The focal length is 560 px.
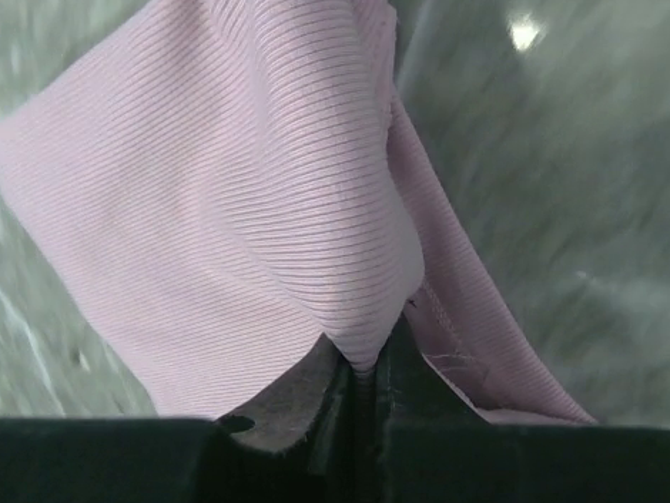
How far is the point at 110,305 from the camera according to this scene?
0.763 ft

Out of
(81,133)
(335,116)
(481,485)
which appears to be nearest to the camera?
(481,485)

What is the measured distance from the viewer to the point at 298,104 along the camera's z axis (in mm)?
123

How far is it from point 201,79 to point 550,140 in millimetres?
102

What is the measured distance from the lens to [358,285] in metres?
0.12

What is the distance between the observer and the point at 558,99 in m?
0.13

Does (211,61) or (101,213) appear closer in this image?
(211,61)

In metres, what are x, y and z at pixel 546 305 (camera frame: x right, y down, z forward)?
(0.061, 0.016, 0.156)

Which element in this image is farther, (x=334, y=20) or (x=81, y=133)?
(x=81, y=133)

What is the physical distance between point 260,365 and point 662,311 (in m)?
0.13

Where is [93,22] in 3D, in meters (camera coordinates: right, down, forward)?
(-0.082, -0.079, 0.199)

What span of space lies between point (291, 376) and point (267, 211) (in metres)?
0.05

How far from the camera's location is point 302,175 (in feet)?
0.41

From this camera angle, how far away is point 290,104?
12.4 cm

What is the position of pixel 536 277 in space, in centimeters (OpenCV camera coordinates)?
(5.7, 0.7, 15.4)

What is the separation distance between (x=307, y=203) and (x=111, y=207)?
4.59 inches

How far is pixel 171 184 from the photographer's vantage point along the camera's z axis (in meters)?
0.19

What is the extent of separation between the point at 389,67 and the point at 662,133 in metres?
0.07

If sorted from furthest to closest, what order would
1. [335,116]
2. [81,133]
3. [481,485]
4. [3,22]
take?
[3,22] → [81,133] → [335,116] → [481,485]

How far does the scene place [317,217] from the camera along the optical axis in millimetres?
122

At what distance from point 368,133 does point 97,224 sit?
0.452 feet

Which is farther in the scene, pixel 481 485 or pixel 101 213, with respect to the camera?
pixel 101 213

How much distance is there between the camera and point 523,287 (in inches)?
6.19
